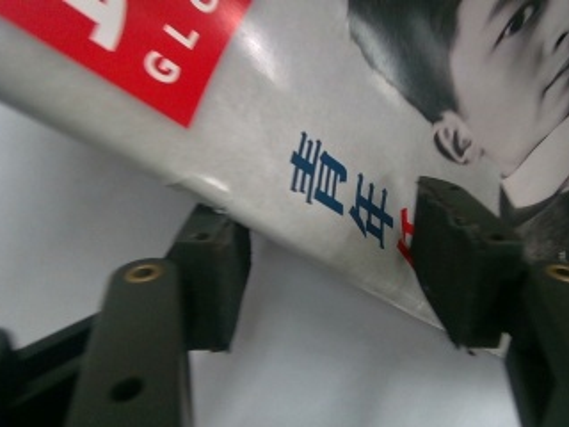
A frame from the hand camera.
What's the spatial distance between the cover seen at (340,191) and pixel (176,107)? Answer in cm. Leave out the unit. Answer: 4.6
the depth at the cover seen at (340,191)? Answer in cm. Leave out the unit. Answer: 10.2
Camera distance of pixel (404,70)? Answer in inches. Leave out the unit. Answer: 4.7
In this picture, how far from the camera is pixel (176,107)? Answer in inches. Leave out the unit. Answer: 3.1
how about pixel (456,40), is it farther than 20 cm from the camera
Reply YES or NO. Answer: NO
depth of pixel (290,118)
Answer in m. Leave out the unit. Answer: 0.095
